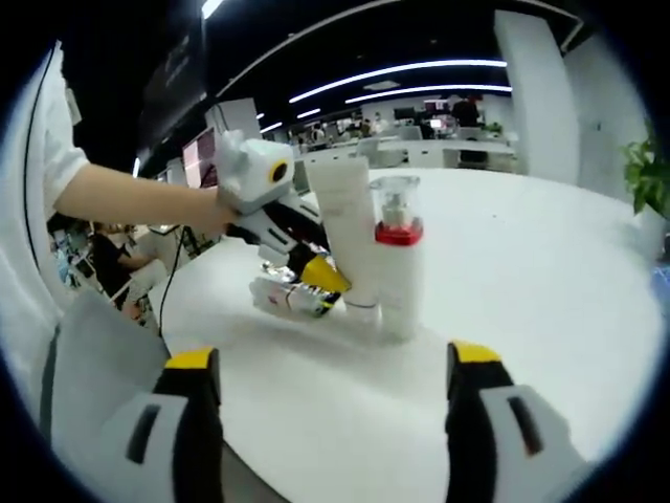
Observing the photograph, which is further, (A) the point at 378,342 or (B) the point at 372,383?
(A) the point at 378,342

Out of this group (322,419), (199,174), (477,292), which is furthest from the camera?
(199,174)

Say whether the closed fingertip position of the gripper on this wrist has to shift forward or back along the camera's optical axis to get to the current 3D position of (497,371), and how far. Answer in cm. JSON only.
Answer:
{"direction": "back", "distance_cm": 7.2}

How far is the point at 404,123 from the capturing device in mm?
4685

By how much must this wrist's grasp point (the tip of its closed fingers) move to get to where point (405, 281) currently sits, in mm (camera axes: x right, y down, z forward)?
(51, -29, 52)

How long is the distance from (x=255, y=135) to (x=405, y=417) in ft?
18.00

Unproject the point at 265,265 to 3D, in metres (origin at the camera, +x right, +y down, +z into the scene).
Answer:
(-0.136, 0.031, 0.428)

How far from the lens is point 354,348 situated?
225 millimetres

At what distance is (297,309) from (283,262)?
0.324ft

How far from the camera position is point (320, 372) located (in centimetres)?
20.5

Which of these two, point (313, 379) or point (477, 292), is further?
point (477, 292)

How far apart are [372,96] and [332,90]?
1.10 meters

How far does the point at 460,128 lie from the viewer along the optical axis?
2691 millimetres

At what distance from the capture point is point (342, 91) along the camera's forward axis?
4.87 metres

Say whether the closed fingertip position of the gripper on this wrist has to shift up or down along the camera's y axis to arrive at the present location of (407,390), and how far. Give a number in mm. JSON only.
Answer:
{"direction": "down", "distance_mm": 75}

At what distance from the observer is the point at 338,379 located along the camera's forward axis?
0.633 feet

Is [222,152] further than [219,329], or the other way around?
[219,329]

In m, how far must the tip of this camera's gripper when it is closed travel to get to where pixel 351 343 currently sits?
0.12

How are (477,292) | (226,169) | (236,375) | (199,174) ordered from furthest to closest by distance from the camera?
(199,174) > (477,292) > (236,375) > (226,169)

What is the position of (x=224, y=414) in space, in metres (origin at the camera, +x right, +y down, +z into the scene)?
(-0.116, 0.175, 0.164)

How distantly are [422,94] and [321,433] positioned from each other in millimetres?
6644

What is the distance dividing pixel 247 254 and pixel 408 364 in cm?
43.7

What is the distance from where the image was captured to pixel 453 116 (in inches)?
120.49

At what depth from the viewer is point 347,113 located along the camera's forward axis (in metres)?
5.00

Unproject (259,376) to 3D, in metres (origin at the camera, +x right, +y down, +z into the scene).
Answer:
(-0.084, 0.143, 0.209)

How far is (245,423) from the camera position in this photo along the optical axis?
154 mm

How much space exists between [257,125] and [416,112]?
12.680 ft
